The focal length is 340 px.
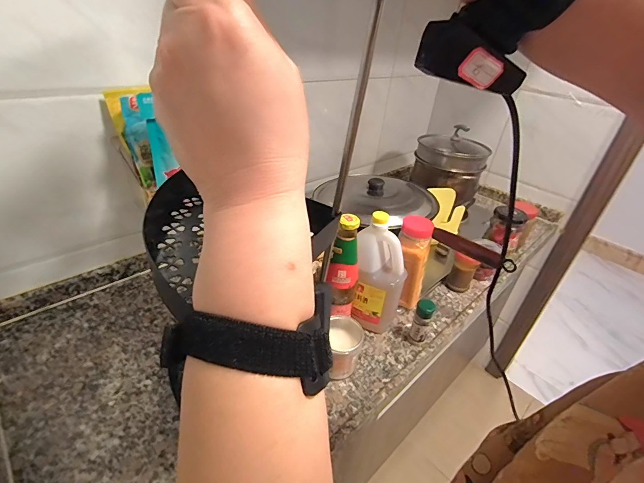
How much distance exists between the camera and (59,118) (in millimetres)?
596

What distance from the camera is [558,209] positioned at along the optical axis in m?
1.273

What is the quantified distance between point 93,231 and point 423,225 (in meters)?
0.702

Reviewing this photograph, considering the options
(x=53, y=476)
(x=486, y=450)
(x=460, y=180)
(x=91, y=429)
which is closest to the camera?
(x=486, y=450)

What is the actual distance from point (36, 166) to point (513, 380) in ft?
6.522

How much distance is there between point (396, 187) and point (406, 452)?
1.121 metres

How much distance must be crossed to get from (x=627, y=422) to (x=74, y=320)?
84.1cm

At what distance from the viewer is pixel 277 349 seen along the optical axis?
0.492ft

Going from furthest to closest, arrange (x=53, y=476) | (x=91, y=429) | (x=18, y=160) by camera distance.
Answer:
(x=18, y=160), (x=91, y=429), (x=53, y=476)

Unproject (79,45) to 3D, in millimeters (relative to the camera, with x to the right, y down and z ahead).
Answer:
(-405, -328, 565)

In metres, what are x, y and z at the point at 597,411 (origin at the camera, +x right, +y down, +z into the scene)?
(0.160, 0.099, 0.196)

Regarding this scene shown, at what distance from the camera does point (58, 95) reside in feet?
1.903

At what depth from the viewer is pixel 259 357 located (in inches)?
5.81

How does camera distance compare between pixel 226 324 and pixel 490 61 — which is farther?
pixel 490 61

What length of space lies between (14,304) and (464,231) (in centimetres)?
135.8

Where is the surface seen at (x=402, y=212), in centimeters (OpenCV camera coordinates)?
(19.4, -7.0, 81.9)

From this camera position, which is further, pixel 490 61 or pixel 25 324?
pixel 25 324

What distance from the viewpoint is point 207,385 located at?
148mm

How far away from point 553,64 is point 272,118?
21.1 cm

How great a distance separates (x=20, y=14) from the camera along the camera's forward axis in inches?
20.12

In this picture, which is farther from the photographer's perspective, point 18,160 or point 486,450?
point 18,160

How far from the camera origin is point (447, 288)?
0.884m

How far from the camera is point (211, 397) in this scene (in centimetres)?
14.7
